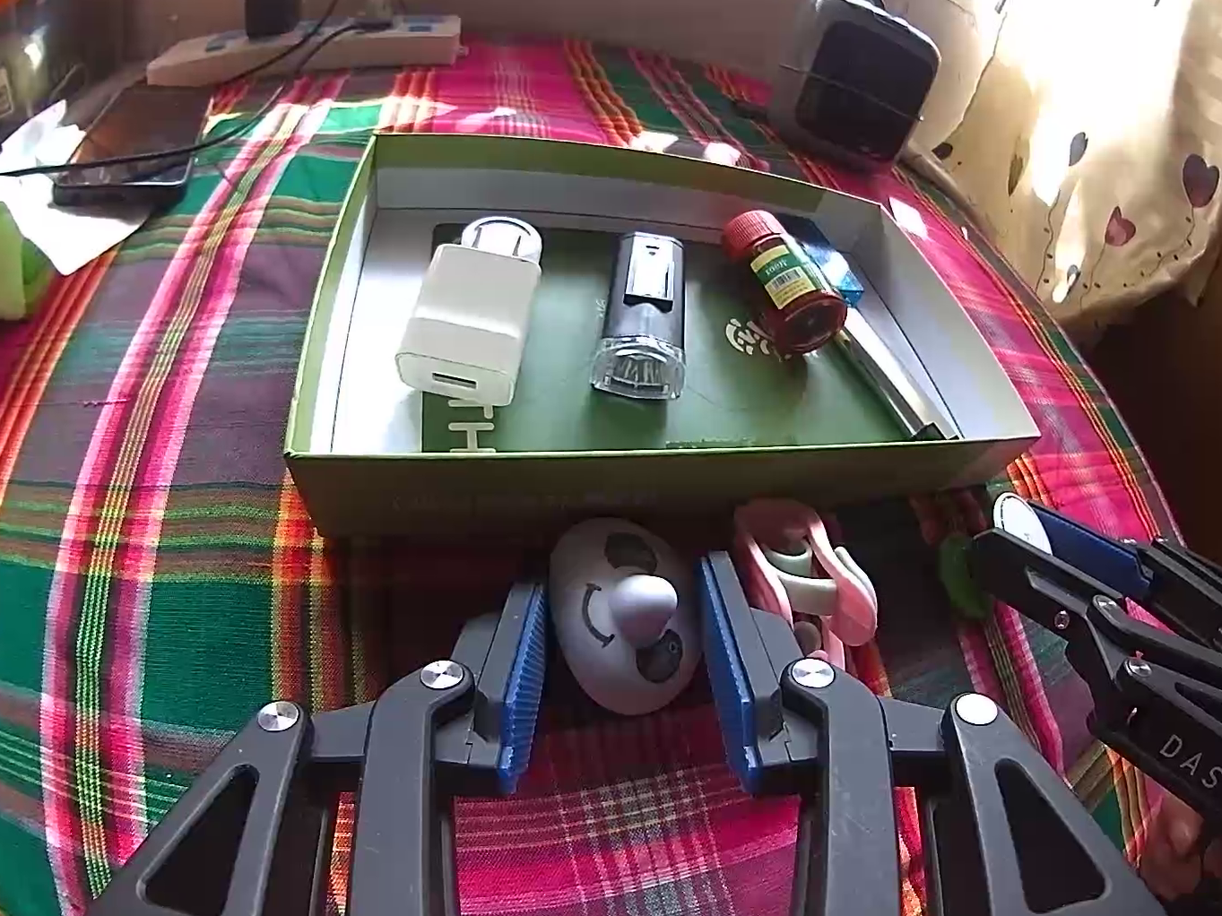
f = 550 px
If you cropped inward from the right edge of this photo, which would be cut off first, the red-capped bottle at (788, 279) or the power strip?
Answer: the red-capped bottle
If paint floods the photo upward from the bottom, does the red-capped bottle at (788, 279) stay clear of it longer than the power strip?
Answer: no
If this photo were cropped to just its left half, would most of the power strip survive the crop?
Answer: yes
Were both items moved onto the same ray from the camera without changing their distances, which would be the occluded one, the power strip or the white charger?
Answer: the power strip
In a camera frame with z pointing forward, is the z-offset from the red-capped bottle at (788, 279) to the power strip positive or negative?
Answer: positive
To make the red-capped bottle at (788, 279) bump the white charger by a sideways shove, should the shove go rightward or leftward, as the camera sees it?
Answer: leftward
